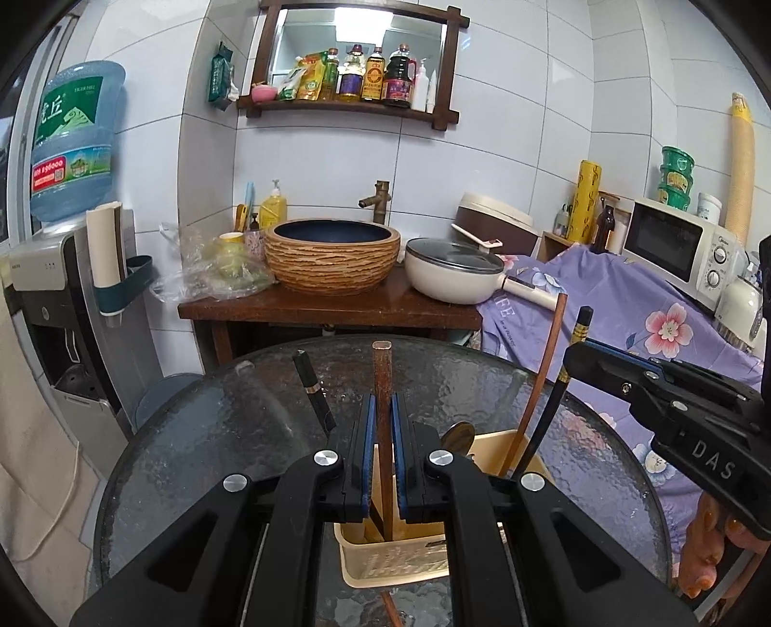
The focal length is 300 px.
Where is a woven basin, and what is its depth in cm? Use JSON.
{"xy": [333, 255], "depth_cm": 65.0}
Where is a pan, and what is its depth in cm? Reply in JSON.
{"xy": [453, 275], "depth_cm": 69.9}
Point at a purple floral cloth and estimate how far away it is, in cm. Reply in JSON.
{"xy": [626, 308], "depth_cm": 68.9}
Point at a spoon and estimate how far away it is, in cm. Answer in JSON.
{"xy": [458, 436], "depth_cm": 16.5}
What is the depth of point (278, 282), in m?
0.765
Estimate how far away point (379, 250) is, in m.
0.701
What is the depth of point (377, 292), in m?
0.793
